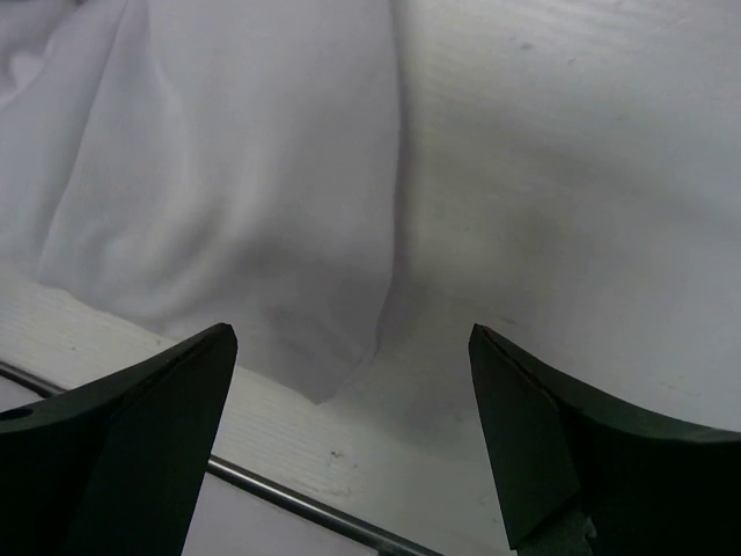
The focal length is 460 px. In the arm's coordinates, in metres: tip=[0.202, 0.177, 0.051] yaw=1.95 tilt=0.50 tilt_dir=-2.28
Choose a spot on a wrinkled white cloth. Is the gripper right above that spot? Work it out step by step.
Wrinkled white cloth: pixel (199, 150)
Going straight down, the gripper lands at: (380, 284)
Offset right in the picture ≈ -0.072 m
Offset up in the picture ≈ 0.050 m
Picture right, in the arm's axes = (cos(yaw), sin(yaw)) = (cos(1.95), sin(1.95)) = (-0.370, 0.929)
Picture up, in the arm's axes = (-sin(yaw), cos(yaw)) = (-0.929, -0.370)
Move = offset right × picture right + offset up × picture up = -0.072 × (-0.370, 0.929) + 0.050 × (-0.929, -0.370) = (-0.020, -0.085) m
Goal = tip + move = (0.202, 0.177) + (-0.020, -0.085) = (0.182, 0.092) m
Distance to move = √((-0.020)² + (-0.085)²) = 0.087 m
Lined up (within 0.02 m)? 0.087 ≥ 0.02, so no
